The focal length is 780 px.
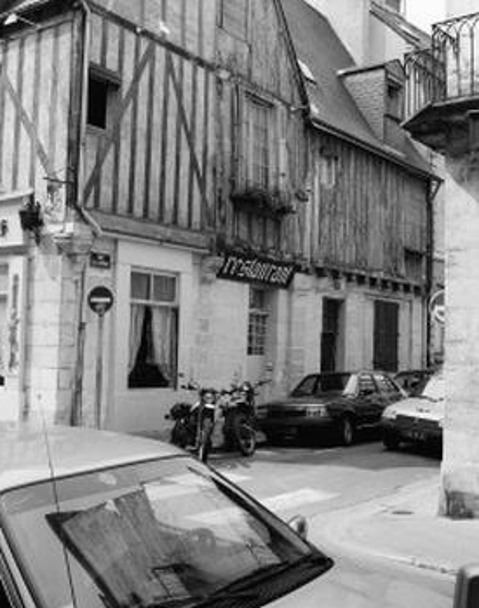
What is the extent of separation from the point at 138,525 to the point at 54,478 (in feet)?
1.14

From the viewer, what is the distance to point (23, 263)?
44.0 ft

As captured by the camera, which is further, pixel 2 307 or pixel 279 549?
pixel 2 307

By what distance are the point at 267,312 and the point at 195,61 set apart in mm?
5679

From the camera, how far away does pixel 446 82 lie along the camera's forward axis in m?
9.14

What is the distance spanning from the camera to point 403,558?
7.04 meters

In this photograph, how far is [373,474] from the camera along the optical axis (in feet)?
38.1

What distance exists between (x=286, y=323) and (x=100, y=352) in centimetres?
564

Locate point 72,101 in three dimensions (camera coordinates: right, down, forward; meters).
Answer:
(-2.84, -3.44, 13.10)

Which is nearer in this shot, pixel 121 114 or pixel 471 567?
pixel 471 567

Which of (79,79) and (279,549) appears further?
(79,79)

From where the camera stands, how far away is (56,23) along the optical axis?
44.1 ft

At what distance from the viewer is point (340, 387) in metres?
15.5

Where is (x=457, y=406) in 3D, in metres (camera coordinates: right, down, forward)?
(2.41, 1.14, 8.82)

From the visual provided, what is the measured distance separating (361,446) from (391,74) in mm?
11957

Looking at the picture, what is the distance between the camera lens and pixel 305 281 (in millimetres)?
18472

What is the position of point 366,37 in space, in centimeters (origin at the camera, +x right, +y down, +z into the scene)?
(401, -843, 2487)

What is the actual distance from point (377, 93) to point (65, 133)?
12085mm

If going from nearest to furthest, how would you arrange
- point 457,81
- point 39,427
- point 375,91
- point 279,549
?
point 279,549
point 39,427
point 457,81
point 375,91

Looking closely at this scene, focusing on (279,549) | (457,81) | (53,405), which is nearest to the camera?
(279,549)

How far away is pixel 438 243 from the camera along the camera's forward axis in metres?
25.3

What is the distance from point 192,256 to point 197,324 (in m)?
1.37

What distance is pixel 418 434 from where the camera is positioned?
44.4 feet
